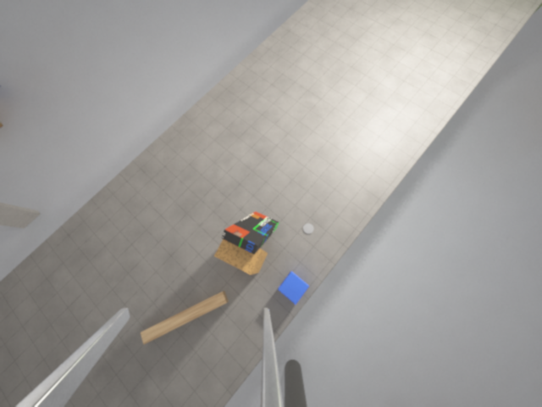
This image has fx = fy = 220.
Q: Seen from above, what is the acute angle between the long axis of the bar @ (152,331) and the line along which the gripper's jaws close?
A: around 26 deg
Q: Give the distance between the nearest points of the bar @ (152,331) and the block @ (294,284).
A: around 103 millimeters
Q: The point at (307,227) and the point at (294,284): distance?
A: around 122 millimeters
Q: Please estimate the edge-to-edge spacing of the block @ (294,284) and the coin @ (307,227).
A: around 83 millimeters
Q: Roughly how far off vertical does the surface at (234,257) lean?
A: around 90 deg
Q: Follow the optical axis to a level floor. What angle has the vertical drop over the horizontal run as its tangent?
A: around 74 deg
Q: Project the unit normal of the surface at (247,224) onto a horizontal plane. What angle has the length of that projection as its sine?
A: around 63 deg
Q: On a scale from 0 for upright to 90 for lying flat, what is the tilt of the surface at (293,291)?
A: around 90 deg
